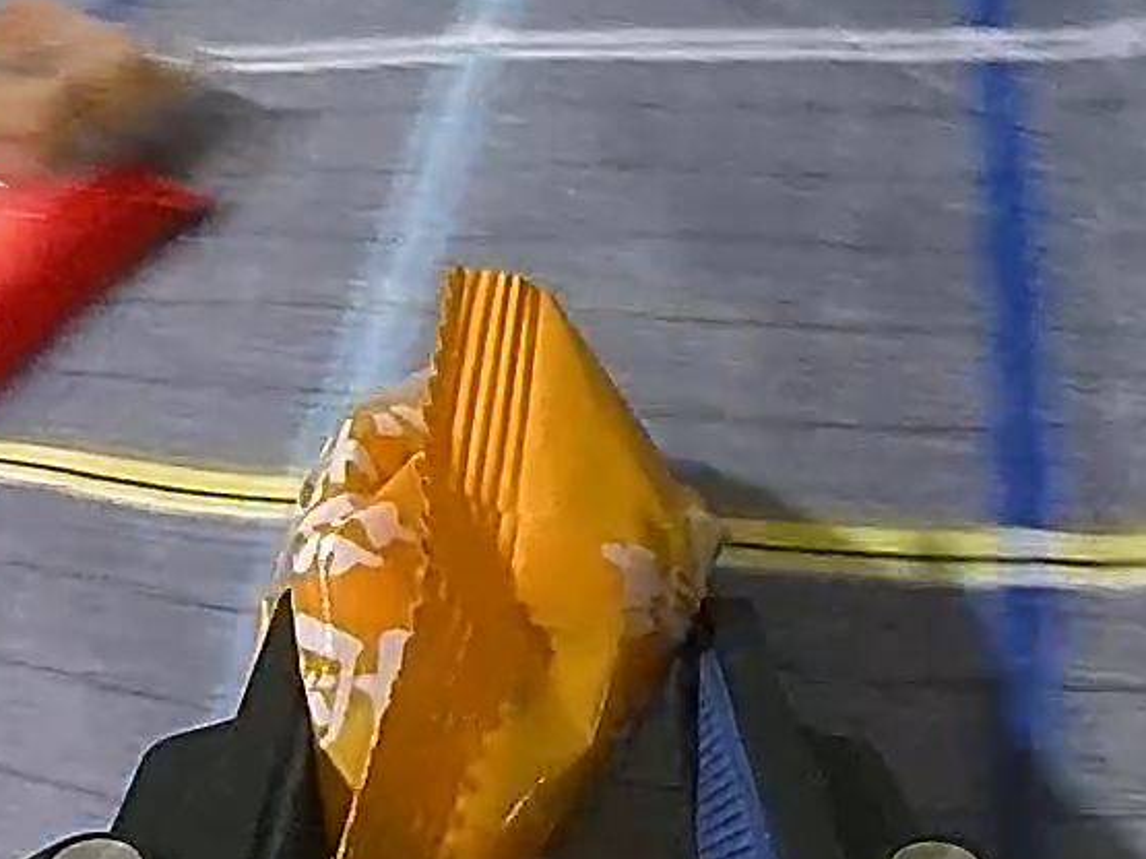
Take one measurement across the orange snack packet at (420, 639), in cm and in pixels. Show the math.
Physical size ≈ 3.1 cm
Edges: (287, 557), (610, 756)
Size in pixels = √((610 − 287)² + (756 − 557)²) = 379 px
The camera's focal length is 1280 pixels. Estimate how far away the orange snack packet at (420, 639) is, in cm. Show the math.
Distance = focal length × physical size / size in pixels = 1280 × 3.1 / 379 = 10.5 cm
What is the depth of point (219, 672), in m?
0.179
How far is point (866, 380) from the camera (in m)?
0.186
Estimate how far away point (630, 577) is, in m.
0.106
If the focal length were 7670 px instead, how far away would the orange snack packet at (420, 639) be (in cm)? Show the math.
Distance = focal length × physical size / size in pixels = 7670 × 3.1 / 379 = 62.7 cm
